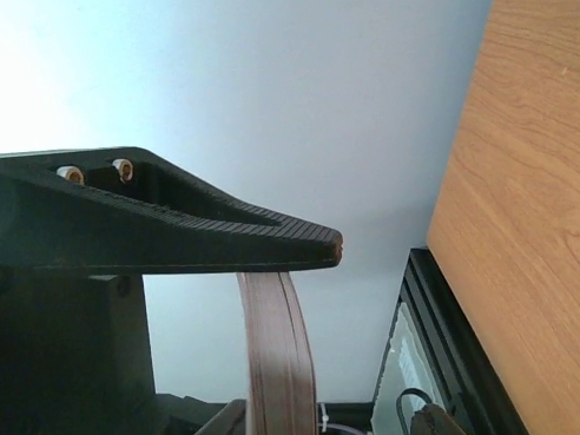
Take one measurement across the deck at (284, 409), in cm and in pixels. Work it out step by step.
True span ≈ 1.3 cm
Edges: (246, 411), (316, 409)
Span in pixels = √((316 − 246)² + (411 − 409)²) = 70 px
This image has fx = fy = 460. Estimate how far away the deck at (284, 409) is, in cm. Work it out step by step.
Distance from the camera = focal length × true span / span in pixels = 460 × 1.3 / 70 = 8.5 cm
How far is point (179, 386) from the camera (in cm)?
68.1
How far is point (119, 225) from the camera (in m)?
0.095
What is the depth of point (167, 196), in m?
0.132
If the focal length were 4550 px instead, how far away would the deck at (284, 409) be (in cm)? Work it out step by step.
Distance from the camera = focal length × true span / span in pixels = 4550 × 1.3 / 70 = 84.5 cm
